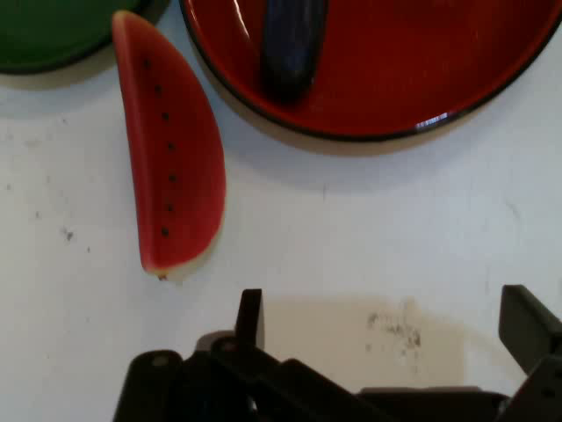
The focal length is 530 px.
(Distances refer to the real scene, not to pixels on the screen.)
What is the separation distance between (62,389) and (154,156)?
19.2cm

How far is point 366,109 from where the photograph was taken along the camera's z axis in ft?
1.127

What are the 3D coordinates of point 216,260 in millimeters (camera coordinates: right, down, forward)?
(-45, 35, 364)

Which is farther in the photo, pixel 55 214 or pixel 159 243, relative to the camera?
pixel 55 214

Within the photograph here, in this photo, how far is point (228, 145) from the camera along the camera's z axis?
0.369 metres

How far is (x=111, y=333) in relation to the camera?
1.223 ft

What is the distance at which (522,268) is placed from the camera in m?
0.328

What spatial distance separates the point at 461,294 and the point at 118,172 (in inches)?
9.74

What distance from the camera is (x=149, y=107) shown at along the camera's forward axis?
0.304m

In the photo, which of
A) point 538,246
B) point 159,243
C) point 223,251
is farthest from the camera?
point 223,251

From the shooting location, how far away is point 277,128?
363 millimetres

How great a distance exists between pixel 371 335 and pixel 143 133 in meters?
0.187

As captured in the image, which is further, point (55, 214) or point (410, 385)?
point (55, 214)

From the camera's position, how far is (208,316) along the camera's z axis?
36.1 cm

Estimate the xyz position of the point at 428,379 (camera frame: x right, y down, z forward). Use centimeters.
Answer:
(9.1, 10.5, 33.2)

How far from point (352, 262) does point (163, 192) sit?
0.129 metres

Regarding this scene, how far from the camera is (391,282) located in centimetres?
34.1

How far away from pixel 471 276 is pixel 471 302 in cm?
1.6

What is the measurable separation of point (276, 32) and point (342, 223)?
0.127 m

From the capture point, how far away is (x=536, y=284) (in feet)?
1.068

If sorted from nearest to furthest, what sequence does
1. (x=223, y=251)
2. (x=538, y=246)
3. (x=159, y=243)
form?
(x=159, y=243), (x=538, y=246), (x=223, y=251)

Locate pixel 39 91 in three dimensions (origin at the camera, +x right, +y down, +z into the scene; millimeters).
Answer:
(-180, -89, 400)
